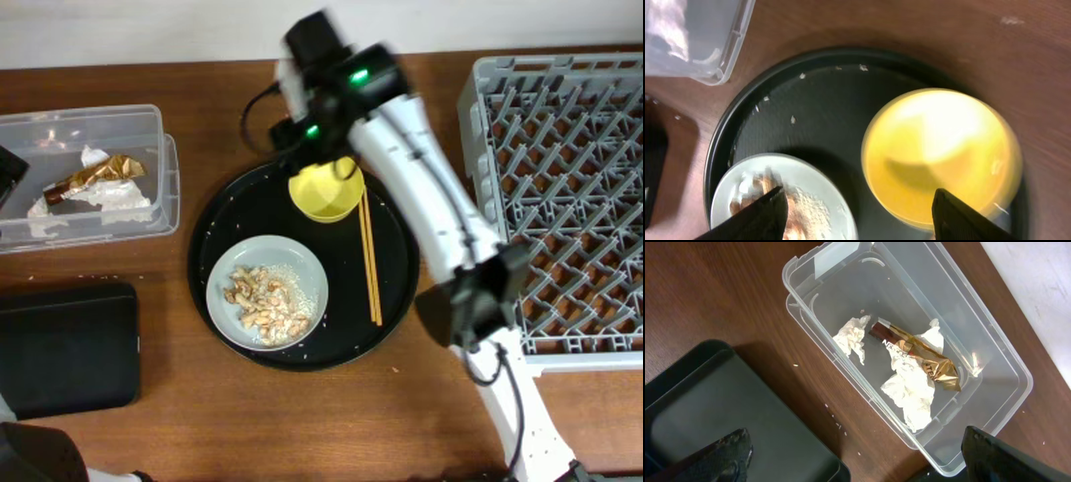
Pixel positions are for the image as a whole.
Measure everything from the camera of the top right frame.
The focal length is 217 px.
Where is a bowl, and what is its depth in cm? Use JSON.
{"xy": [941, 160], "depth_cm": 22.1}
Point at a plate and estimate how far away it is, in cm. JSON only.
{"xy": [825, 200], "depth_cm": 25.1}
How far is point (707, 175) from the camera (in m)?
0.27
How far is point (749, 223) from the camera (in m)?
0.06
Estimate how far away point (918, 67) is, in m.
0.21
